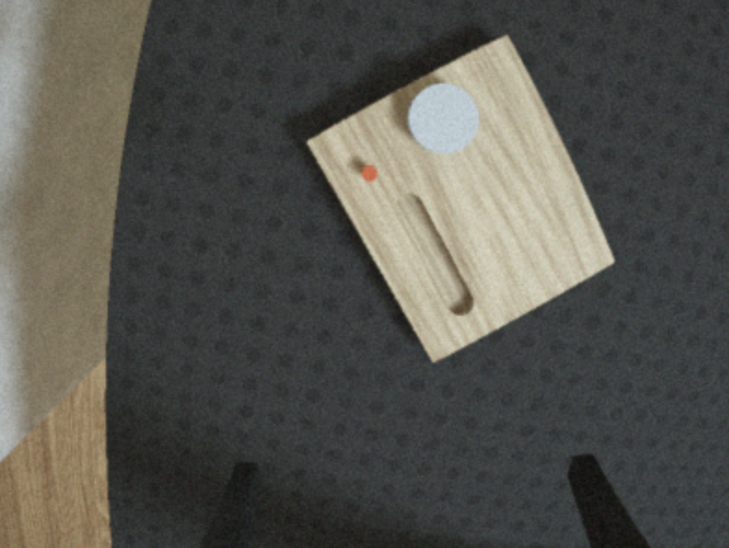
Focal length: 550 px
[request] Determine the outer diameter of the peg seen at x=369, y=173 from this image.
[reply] about 0.8 centimetres
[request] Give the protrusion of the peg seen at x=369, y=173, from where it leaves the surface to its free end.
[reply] about 1.0 centimetres
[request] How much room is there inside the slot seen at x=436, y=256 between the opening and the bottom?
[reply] about 0.8 centimetres
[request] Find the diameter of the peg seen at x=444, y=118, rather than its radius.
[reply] about 3.6 centimetres
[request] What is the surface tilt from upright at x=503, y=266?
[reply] about 90°
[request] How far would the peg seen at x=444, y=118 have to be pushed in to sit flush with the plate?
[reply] about 1.3 centimetres
